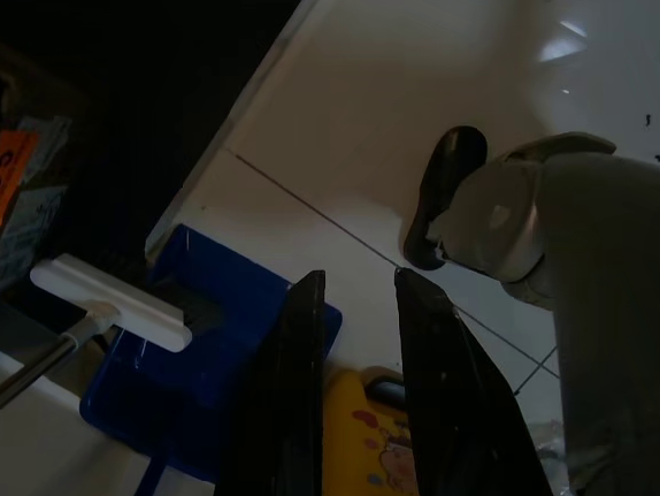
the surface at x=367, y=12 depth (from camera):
575mm.
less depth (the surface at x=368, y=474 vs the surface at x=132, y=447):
The surface at x=368, y=474.
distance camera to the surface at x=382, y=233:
667mm.
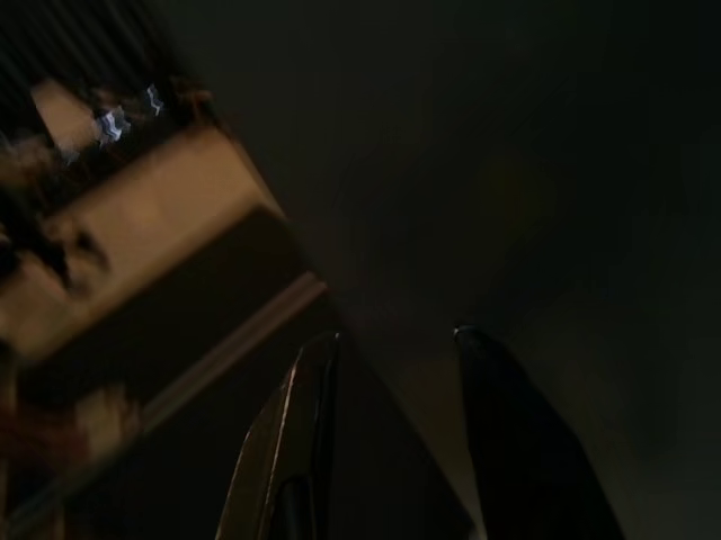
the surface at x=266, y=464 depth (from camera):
68mm.
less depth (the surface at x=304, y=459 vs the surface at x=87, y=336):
The surface at x=304, y=459.
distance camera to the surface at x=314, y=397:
79mm.
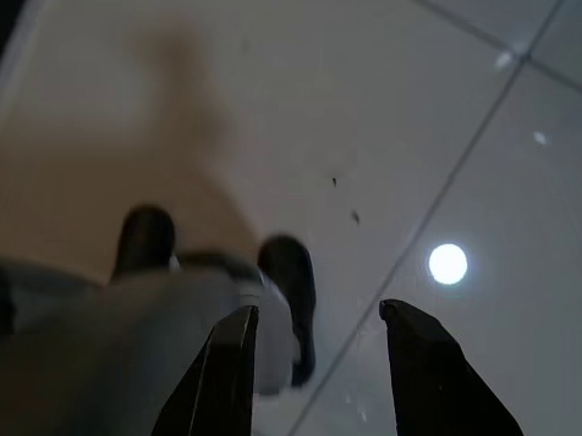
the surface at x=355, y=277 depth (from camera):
638mm.
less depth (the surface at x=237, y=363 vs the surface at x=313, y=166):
The surface at x=237, y=363.
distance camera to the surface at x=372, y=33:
608mm.
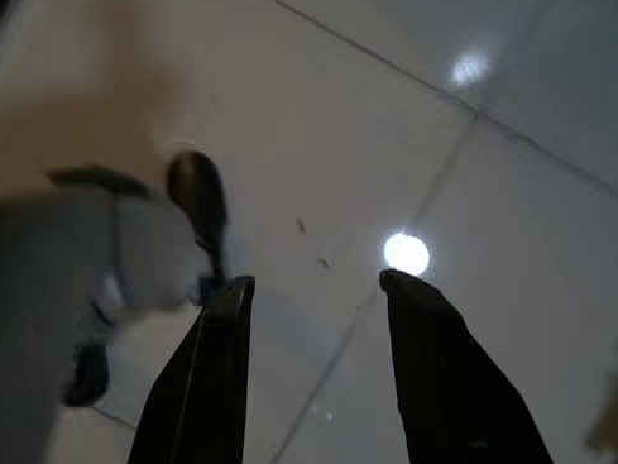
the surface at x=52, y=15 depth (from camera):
603mm.
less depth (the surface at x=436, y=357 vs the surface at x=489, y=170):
The surface at x=436, y=357.
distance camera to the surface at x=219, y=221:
632mm.
